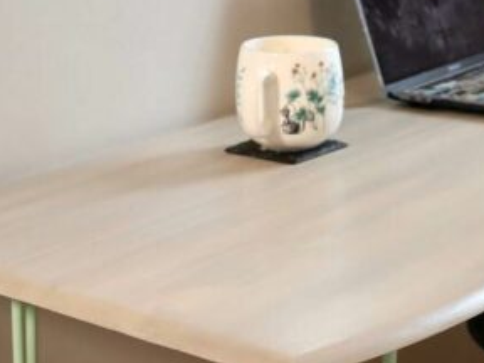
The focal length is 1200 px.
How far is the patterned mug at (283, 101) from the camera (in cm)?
121.7
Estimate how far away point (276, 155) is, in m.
1.263
